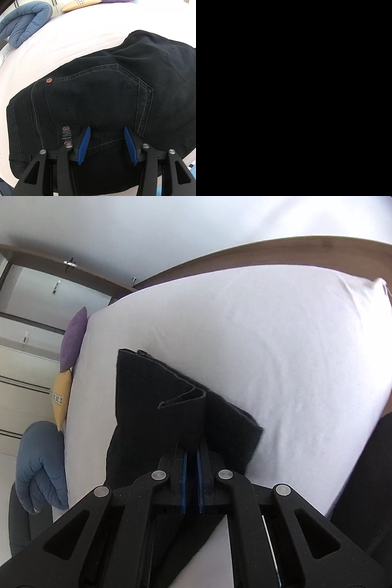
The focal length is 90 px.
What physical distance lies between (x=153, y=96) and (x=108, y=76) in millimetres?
71

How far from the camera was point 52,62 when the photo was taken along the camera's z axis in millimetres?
200

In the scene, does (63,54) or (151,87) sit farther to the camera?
(63,54)

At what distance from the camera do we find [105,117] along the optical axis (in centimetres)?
11.8

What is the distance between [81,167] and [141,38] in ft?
0.91

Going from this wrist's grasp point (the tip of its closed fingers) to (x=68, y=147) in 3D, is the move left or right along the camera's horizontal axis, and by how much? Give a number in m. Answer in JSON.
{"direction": "left", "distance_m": 0.041}

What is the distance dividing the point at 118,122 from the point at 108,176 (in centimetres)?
7.8

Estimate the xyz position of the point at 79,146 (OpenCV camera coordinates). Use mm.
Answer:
(-18, 44, 76)

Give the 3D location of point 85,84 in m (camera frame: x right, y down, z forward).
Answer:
(-0.019, -0.020, 0.135)

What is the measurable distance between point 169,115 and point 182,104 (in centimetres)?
3.6

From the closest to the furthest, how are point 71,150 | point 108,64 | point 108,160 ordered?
point 71,150
point 108,160
point 108,64

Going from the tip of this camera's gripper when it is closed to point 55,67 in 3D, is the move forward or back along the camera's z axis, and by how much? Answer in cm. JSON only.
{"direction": "forward", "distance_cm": 6.2}

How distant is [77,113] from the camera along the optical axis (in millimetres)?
127

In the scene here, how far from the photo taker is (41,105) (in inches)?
5.24

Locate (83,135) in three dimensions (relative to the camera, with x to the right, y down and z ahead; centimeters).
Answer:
(-1.6, 4.0, 9.4)

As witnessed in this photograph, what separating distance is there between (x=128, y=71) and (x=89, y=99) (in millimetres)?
72

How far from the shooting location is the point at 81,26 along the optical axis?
0.871ft

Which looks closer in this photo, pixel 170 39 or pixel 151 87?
pixel 151 87

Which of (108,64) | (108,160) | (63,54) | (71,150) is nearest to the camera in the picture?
(71,150)

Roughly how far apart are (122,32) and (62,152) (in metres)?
0.29

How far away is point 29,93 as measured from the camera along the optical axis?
13.7cm

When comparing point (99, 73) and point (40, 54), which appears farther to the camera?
point (40, 54)

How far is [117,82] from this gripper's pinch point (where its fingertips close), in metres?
0.07

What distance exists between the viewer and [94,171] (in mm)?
96

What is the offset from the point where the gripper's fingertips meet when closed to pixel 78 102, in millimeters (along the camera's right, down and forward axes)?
(-40, -36, 2)

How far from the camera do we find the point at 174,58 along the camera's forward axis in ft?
0.43

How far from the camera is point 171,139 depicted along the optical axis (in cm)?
9.1
